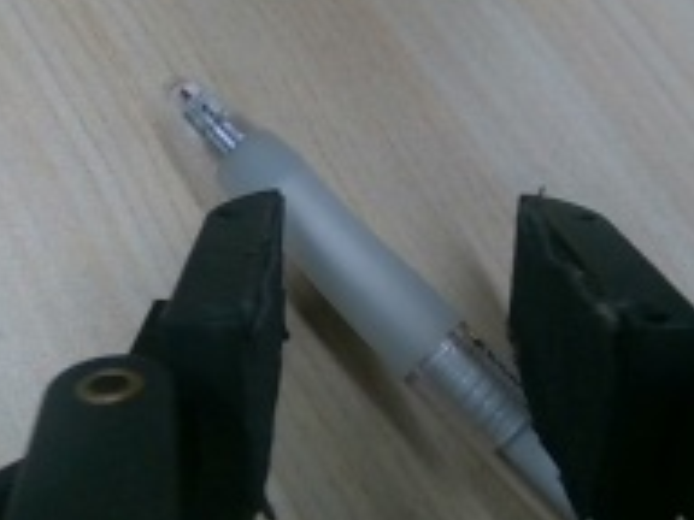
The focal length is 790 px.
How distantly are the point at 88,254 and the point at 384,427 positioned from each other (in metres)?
0.05

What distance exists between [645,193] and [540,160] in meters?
0.02

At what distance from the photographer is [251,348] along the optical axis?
0.233ft

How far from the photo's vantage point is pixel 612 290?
7.2 centimetres

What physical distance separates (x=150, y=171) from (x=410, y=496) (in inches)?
2.36

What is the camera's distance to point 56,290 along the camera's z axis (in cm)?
11.3

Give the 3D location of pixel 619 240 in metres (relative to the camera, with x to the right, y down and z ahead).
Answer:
(0.028, -0.002, 0.082)

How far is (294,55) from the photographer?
0.405ft

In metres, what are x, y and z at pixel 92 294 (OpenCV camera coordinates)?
(-0.037, 0.005, 0.113)

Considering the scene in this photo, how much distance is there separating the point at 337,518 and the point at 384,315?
0.091 feet

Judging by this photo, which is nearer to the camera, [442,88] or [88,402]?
[88,402]

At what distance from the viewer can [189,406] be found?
0.07 meters

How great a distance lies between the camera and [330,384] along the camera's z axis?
0.11 metres

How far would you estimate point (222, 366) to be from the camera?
0.07 meters

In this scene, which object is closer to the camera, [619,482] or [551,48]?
[619,482]

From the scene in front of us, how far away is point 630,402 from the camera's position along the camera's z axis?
0.07m
